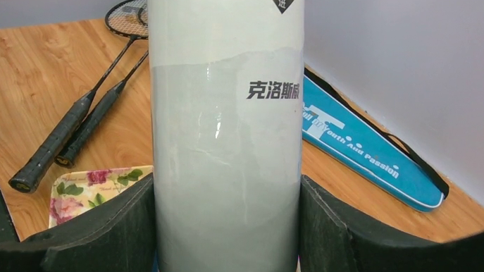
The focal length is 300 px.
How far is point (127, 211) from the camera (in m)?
0.10
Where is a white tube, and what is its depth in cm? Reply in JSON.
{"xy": [225, 23], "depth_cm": 9.1}
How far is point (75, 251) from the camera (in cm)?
6.5
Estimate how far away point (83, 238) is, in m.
0.07
